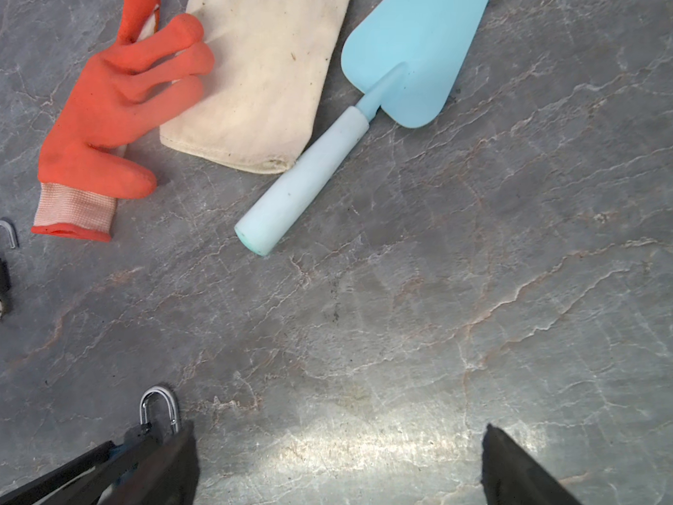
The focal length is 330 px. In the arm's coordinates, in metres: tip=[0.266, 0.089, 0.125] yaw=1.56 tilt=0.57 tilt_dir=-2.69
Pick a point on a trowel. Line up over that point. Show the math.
Trowel: at (412, 56)
Spot straight below the gripper: (386, 354)
Gap right in the image ≈ 0.019 m
Gap up in the image ≈ 0.163 m
Image right, in the arm's axes = (cos(yaw), sin(yaw)) = (cos(1.56), sin(1.56)) = (0.011, 1.000)
Image up, in the arm's axes = (-sin(yaw), cos(yaw)) = (-1.000, 0.011)
Move = gap right * image right + gap up * image up = 0.019 * (0.011, 1.000) + 0.163 * (-1.000, 0.011) = (-0.163, 0.021) m
Goal = tip + move = (0.266, 0.089) + (-0.163, 0.021) = (0.103, 0.110) m
Distance to move = sqrt((-0.163)^2 + 0.021^2) = 0.164 m
Already lined up (within 0.02 m)? 0.164 >= 0.02, so no
